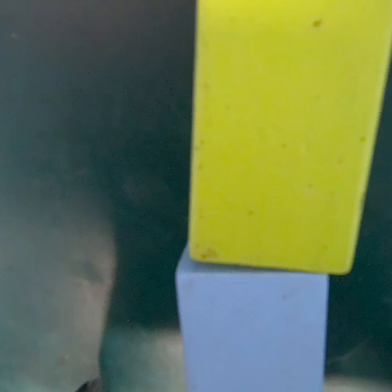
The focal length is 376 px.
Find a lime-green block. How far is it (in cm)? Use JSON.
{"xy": [287, 82], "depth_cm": 5.8}
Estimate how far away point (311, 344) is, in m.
0.074
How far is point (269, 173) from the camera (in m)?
0.063
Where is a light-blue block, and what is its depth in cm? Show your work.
Location: (253, 389)
Edge pixels: (185, 378), (322, 383)
Size in pixels = sqrt((322 - 185)^2 + (383 - 378)^2) = 137 px
Physical size: about 2.8 cm
Depth = focal length * physical size / size in pixels = 376 * 2.8 / 137 = 7.7 cm
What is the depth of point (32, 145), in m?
0.078
